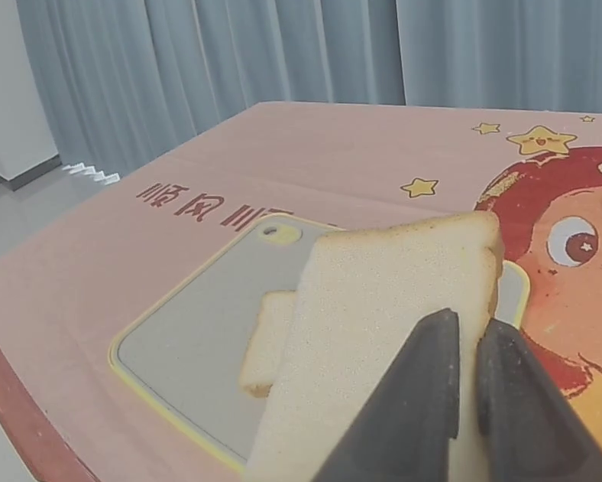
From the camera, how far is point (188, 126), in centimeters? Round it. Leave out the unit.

185

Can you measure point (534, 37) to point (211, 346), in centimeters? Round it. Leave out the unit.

97

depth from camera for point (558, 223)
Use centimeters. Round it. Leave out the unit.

28

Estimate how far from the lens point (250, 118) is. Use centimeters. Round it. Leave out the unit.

69

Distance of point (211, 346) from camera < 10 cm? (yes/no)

no

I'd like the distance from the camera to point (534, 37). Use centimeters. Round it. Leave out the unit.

78

